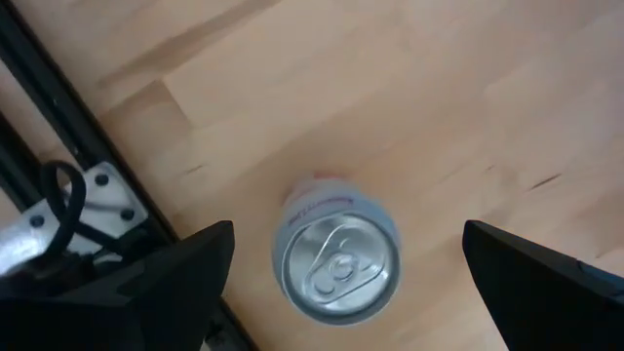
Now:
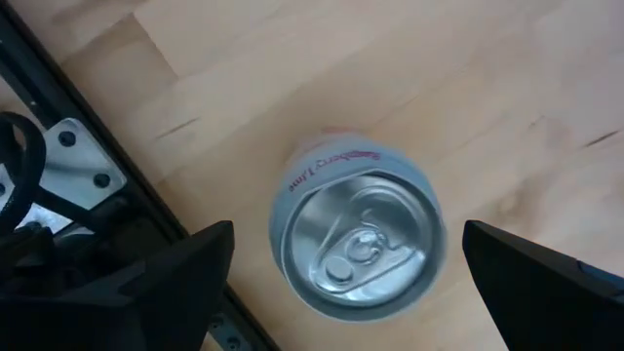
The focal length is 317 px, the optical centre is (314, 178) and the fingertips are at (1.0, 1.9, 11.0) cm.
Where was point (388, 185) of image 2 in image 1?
[360, 222]
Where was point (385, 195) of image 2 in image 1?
[358, 229]
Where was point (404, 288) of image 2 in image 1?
[373, 299]
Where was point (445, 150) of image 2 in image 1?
[416, 190]
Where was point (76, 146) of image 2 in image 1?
[108, 186]
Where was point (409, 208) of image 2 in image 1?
[375, 239]
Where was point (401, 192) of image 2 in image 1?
[370, 227]
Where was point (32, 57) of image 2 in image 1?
[79, 114]
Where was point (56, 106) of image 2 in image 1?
[93, 153]
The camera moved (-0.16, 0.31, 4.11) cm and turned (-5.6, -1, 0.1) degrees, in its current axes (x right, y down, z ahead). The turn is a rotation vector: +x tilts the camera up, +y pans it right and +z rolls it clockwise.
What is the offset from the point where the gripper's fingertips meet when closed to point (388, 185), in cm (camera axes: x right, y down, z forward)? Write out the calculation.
Match in image 1: (360, 222)
Lens distortion: small
Without the rotation = (360, 222) rotated by (5.6, 1, -0.1) degrees = (365, 191)
Parallax in x = 365 - 388 = -23 px
Pixels from centre = 365 - 314 = 51 px
Depth = (focal length * move right - pixels from centre * move ahead) / parallax = (317 * (-0.16) - 51 * 4.11) / (-23) = (-50.72 - 209.61) / (-23) = -260.33 / (-23) = 11.3 cm
Right of the camera = (x - centre x) * depth / focal length = (388 - 314) * 11.3 / 317 = 2.6 cm
Down from the camera = (y - centre y) * depth / focal length = (185 - 178) * 11.3 / 317 = 0.2 cm
From the fingertips = (right, down, depth) - fingertips = (2.6, 0.2, 11.3) - (1.0, 1.9, 11.0) = (1.6, -1.7, 0.3) cm
If I closed now, would that point be between the fingertips? maybe
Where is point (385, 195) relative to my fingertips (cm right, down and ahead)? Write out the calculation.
Match in image 1: (358, 229)
Lens distortion: small
Without the rotation = (358, 229) rotated by (5.6, 1, -0.1) degrees = (363, 198)
Parallax in x = 363 - 385 = -22 px
Pixels from centre = 363 - 314 = 49 px
Depth = (focal length * move right - pixels from centre * move ahead) / parallax = (317 * (-0.16) - 49 * 4.11) / (-22) = (-50.72 - 201.39) / (-22) = -252.11 / (-22) = 11.5 cm
Right of the camera = (x - centre x) * depth / focal length = (385 - 314) * 11.5 / 317 = 2.6 cm
Down from the camera = (y - centre y) * depth / focal length = (195 - 178) * 11.5 / 317 = 0.6 cm
From the fingertips = (right, down, depth) - fingertips = (2.6, 0.6, 11.5) - (1.0, 1.9, 11.0) = (1.6, -1.3, 0.5) cm
If I closed now, would that point be between the fingertips? maybe
